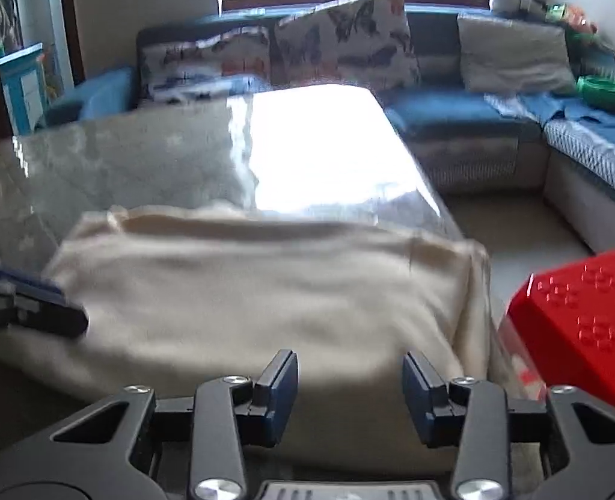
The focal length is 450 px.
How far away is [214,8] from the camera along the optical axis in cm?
193.0

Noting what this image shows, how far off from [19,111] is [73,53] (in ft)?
3.86

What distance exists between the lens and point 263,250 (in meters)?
0.27

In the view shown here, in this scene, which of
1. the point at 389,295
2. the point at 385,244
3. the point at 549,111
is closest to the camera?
the point at 389,295

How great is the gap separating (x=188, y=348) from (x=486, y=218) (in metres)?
1.54

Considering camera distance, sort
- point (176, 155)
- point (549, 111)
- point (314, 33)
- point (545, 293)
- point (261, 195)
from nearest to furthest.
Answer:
1. point (261, 195)
2. point (176, 155)
3. point (545, 293)
4. point (549, 111)
5. point (314, 33)

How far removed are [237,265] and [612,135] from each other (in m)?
1.58

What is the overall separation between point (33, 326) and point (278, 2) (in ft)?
7.91

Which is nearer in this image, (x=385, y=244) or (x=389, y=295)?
(x=389, y=295)

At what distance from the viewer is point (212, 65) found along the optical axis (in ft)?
5.94

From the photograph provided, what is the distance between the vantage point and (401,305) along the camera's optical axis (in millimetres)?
208

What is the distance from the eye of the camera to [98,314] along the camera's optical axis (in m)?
0.23

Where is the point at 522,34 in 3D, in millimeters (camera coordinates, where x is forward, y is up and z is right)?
(1784, 1043, 1003)

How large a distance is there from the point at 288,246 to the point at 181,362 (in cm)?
10.3

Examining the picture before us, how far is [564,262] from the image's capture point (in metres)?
1.32

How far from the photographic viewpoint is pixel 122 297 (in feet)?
0.78

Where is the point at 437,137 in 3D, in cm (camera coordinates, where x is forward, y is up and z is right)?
(150.7, 40.2, 45.6)

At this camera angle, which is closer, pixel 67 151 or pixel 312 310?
pixel 312 310

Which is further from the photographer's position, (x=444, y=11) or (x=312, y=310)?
(x=444, y=11)

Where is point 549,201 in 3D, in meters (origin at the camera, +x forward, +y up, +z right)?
(1.559, 0.195, 0.939)

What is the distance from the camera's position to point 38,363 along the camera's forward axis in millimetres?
201

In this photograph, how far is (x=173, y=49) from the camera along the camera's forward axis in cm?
180.8

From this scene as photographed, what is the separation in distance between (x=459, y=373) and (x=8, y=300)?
0.19 meters
